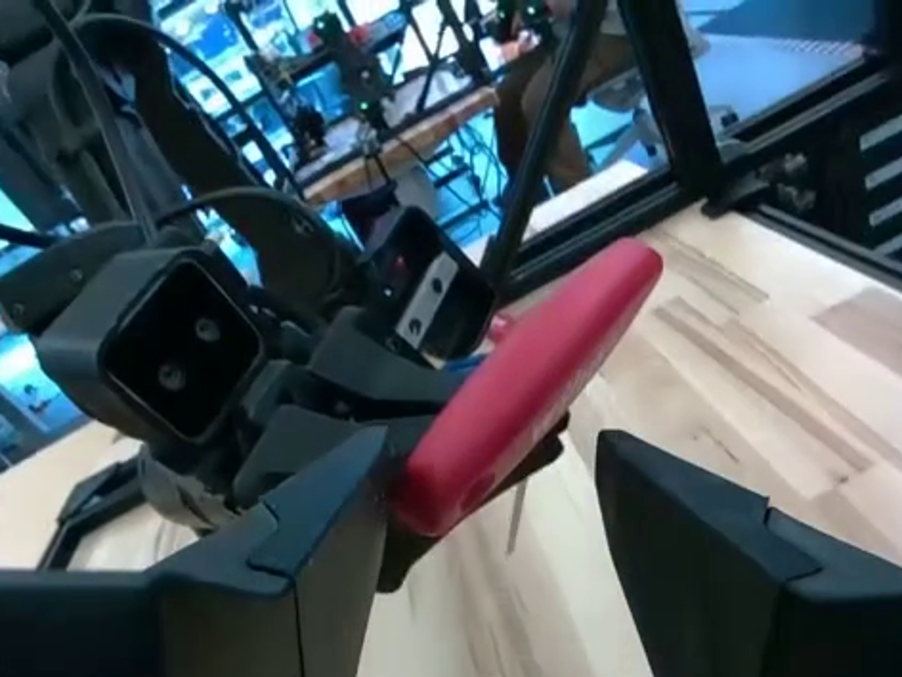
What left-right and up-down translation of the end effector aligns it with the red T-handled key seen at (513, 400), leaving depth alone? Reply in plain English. Move 0.2 centimeters to the right and 1.1 centimeters up to align with the red T-handled key seen at (513, 400).
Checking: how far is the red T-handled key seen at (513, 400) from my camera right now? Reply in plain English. Close to 10.6 centimeters.
